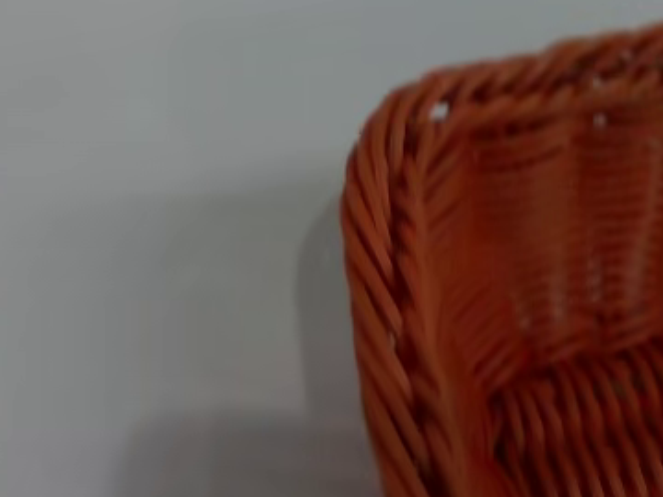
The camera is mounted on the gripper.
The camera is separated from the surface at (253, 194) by 40 cm.
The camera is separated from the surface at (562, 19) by 45 cm.
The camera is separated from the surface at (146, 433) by 35 cm.
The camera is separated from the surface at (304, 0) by 44 cm.
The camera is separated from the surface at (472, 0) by 45 cm.
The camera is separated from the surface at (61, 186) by 39 cm.
